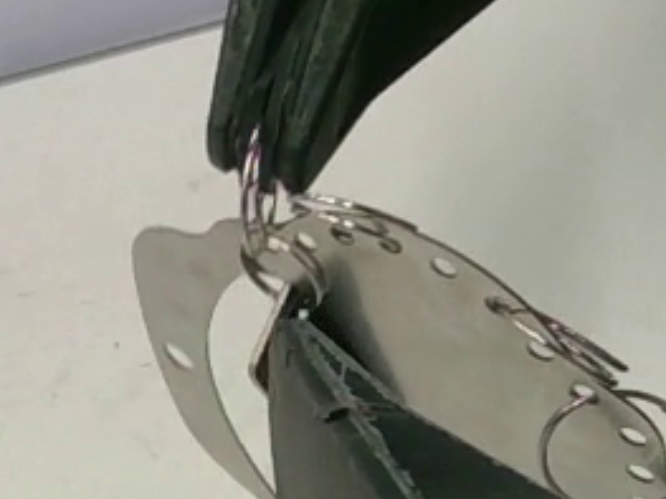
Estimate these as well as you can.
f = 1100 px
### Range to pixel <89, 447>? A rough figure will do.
Relative to the camera, pixel <89, 447> sits at a depth of 0.58 metres.

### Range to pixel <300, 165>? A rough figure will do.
Relative to the camera, pixel <300, 165> sits at a depth of 0.18 metres.

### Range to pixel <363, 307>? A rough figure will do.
Relative to the camera, pixel <363, 307> sits at a depth of 0.19 metres.

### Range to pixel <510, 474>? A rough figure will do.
Relative to the camera, pixel <510, 474> sits at a depth of 0.09 metres.

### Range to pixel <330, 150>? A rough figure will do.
Relative to the camera, pixel <330, 150> sits at a depth of 0.19 metres.

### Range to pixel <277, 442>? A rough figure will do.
Relative to the camera, pixel <277, 442> sits at a depth of 0.15 metres.

